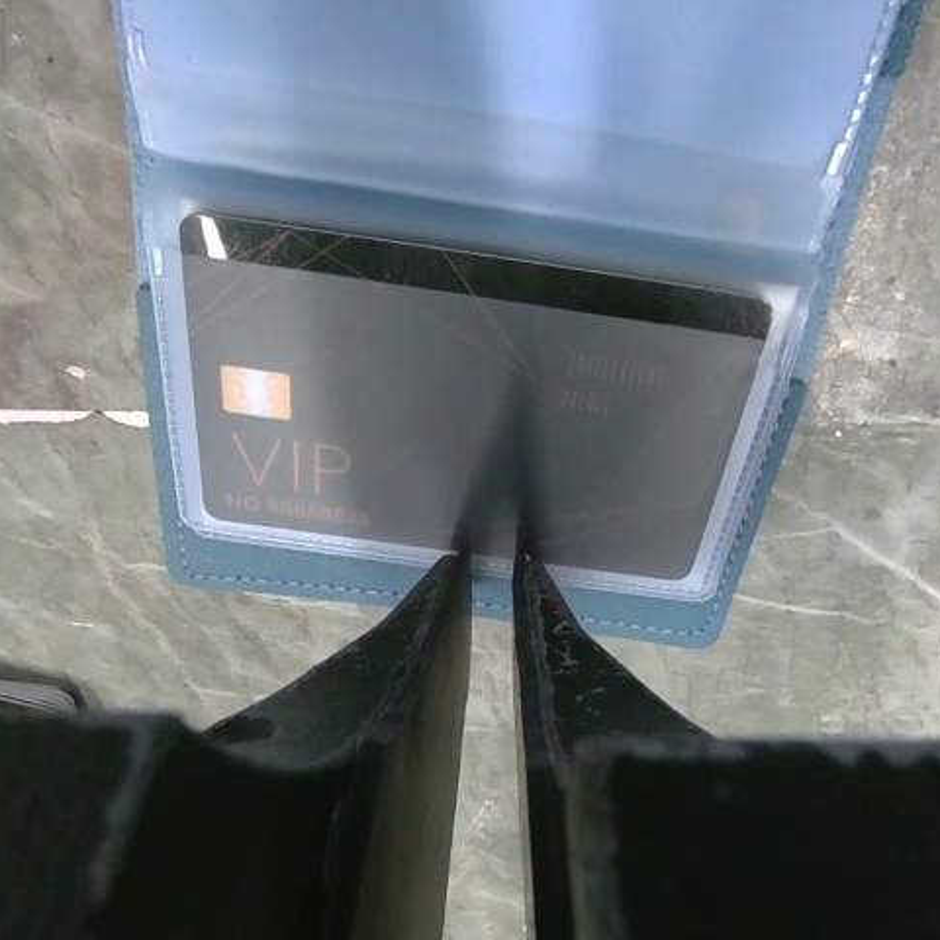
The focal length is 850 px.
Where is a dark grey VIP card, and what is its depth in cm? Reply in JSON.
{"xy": [375, 343], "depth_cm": 12.7}
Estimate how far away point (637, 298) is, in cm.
12.2
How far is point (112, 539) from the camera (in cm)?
16.2
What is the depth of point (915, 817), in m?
0.03
